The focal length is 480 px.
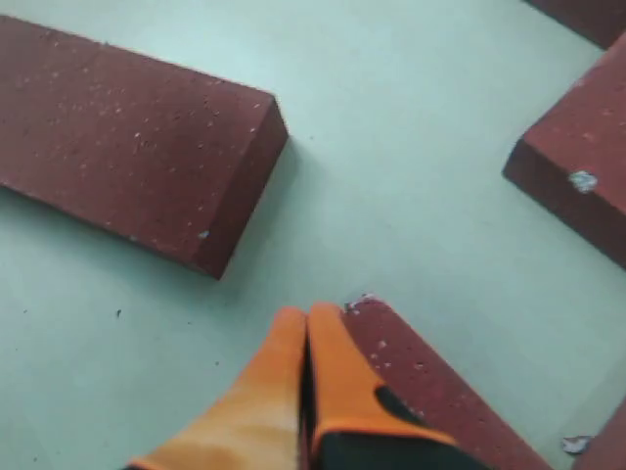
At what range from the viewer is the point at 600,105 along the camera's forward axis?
27.0cm

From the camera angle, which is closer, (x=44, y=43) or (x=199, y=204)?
(x=199, y=204)

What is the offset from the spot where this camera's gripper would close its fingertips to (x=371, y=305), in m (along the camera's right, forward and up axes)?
(0.031, 0.126, -0.015)

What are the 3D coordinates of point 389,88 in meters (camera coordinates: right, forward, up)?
(0.056, 0.348, 0.091)

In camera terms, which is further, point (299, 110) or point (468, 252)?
point (299, 110)

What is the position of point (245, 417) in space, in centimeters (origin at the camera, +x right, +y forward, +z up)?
(-1.0, 7.1, -3.0)

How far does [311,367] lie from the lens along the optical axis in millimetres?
95

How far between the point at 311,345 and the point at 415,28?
12.68 inches

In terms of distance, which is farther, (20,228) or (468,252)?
(20,228)

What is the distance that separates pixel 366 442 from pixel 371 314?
0.597ft

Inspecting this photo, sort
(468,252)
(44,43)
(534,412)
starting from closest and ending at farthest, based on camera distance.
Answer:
(534,412) → (468,252) → (44,43)

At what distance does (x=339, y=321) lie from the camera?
4.12 inches

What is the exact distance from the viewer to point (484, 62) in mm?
344

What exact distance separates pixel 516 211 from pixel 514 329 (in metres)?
0.073

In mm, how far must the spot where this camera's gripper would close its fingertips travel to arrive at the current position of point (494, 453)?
146

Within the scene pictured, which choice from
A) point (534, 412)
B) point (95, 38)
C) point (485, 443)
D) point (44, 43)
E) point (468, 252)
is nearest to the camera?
point (485, 443)

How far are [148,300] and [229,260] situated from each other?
0.192ft

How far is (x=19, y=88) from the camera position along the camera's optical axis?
33.1 cm

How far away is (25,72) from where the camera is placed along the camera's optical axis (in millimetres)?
335

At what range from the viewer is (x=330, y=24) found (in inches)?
14.70

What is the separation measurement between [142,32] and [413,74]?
0.222 metres

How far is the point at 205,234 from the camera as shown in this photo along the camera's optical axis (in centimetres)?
27.5

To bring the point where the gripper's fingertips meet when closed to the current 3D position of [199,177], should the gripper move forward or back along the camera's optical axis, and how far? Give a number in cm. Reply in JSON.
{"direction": "forward", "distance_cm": 16.8}

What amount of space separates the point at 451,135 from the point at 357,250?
10.2cm

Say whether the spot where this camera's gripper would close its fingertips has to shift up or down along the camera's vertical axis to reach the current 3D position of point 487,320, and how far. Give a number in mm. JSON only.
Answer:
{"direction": "down", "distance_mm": 30}

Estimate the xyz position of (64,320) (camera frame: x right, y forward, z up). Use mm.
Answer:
(-163, 320, -70)

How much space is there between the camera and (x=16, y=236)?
34.7cm
